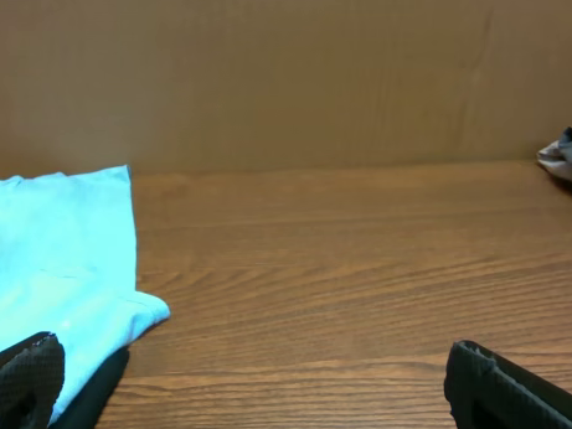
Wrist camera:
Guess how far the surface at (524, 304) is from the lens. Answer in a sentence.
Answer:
Seen from the camera, the surface at (524, 304) lies at a depth of 0.376 m.
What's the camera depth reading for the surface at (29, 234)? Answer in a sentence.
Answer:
The distance between the lens and the surface at (29, 234) is 0.423 m.
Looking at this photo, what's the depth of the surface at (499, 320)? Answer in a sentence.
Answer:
The range from the camera to the surface at (499, 320) is 0.357 m.
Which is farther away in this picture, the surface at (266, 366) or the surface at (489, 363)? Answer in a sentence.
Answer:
Seen from the camera, of the surface at (266, 366) and the surface at (489, 363) the further one is the surface at (266, 366).
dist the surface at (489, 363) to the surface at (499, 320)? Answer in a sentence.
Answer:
Between the surface at (489, 363) and the surface at (499, 320), the distance is 0.315 m.
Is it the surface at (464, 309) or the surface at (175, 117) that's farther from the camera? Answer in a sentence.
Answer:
Of the surface at (464, 309) and the surface at (175, 117), the more remote from the camera is the surface at (175, 117).
